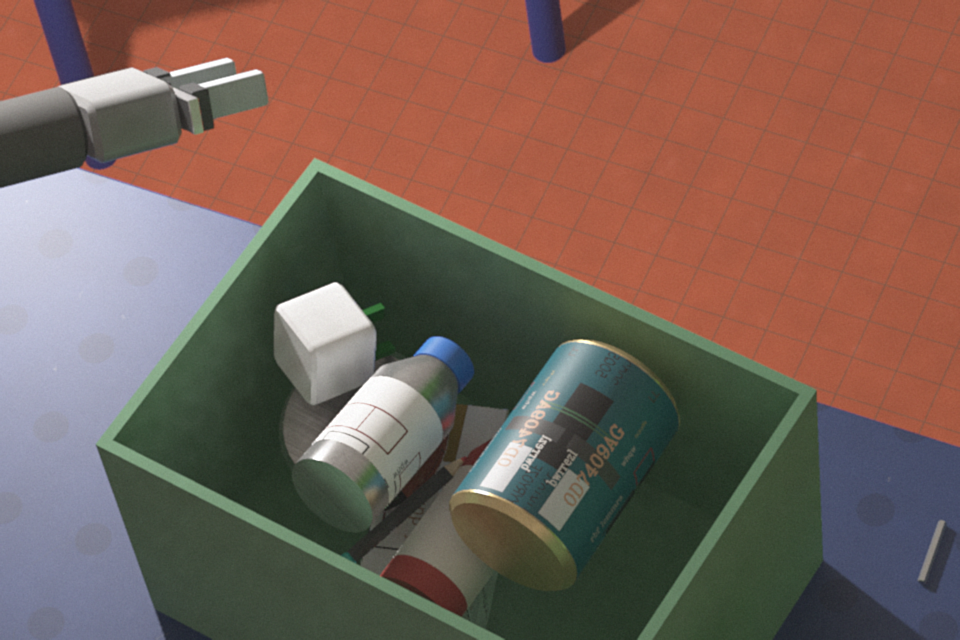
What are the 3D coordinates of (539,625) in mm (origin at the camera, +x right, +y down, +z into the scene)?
(32, 162, 1918)

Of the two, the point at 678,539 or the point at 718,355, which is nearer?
the point at 718,355

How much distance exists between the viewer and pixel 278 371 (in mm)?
1950

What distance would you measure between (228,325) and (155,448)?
0.074 metres

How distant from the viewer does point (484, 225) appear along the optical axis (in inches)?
114.34

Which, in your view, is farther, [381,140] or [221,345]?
[381,140]

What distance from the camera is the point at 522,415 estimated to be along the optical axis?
5.902 ft

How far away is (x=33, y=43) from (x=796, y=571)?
133.4cm

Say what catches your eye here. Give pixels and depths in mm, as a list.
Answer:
- can [564,465]: 1774 mm

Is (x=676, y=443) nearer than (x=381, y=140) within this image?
Yes

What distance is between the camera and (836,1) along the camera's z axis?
117.87 inches

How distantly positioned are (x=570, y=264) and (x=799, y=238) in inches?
7.19

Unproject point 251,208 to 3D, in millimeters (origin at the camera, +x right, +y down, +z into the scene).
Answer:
(-185, -91, 2936)

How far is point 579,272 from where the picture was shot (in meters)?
2.870

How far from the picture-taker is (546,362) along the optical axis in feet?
6.279

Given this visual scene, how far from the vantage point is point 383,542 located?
187.8 cm

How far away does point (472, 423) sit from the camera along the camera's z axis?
1913 millimetres

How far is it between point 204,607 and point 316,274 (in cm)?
18.8
